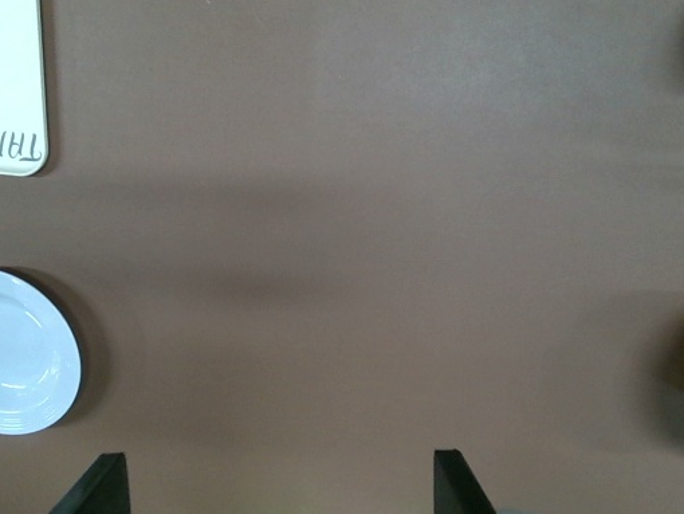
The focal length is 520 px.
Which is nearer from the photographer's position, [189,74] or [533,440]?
[189,74]

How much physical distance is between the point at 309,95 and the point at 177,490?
20.78 inches

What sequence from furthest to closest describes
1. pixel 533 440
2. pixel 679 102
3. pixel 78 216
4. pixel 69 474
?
pixel 69 474 → pixel 533 440 → pixel 78 216 → pixel 679 102

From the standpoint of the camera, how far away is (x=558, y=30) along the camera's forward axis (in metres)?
0.51

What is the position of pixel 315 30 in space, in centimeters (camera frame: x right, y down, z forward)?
(-2.7, -22.5, 51.9)

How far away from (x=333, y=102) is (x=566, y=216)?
270 millimetres

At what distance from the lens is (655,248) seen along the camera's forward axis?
1.826 ft

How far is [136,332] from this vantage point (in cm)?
61.5

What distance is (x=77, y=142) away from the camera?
22.03 inches

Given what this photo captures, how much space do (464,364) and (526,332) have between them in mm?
77

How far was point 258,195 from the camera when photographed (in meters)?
0.56

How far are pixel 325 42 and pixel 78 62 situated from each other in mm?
263

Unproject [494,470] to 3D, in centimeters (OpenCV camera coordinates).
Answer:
(18.5, 26.1, 63.4)

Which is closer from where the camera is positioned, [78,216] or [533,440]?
[78,216]

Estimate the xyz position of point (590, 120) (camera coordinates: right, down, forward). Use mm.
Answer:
(246, -135, 528)

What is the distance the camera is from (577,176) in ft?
1.78

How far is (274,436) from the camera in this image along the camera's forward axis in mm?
640

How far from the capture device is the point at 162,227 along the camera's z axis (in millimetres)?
579

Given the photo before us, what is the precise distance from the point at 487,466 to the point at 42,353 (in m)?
0.56

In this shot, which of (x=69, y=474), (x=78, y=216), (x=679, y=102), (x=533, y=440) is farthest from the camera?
(x=69, y=474)

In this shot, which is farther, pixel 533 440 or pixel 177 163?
pixel 533 440

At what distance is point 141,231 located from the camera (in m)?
0.58

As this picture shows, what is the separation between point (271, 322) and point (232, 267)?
0.08 m
